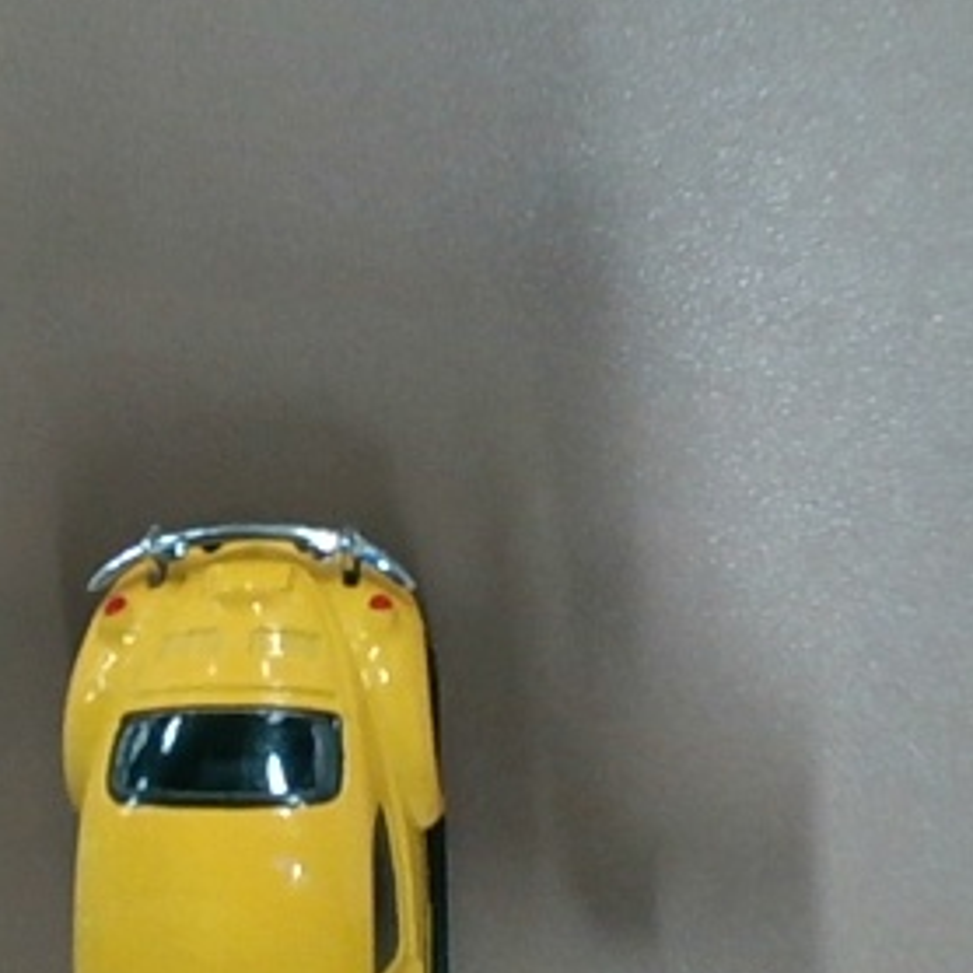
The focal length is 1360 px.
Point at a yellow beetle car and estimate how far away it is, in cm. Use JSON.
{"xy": [250, 698], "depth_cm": 15.4}
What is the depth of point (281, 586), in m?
0.16
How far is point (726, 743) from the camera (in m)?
0.18
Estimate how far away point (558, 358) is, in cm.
17.5
